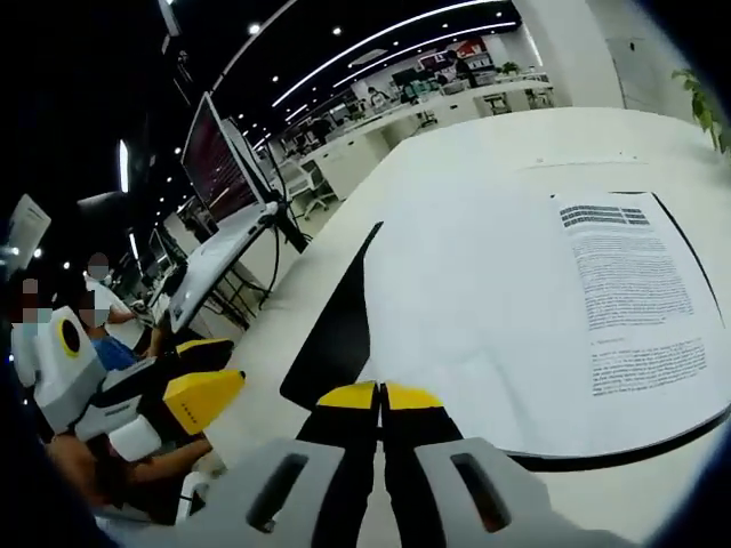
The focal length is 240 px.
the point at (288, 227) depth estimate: 0.55 meters
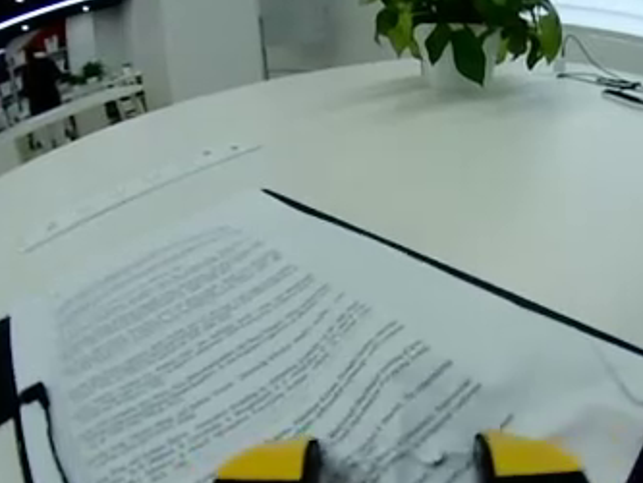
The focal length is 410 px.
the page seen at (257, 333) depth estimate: 0.17 meters
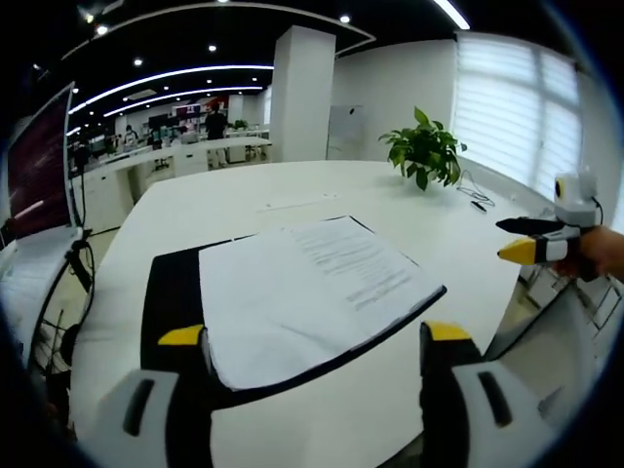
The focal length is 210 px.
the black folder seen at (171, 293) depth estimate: 0.26 meters
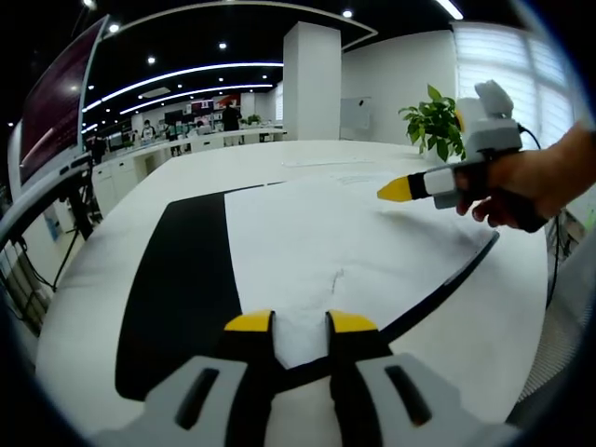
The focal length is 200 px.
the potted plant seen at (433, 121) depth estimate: 0.62 meters
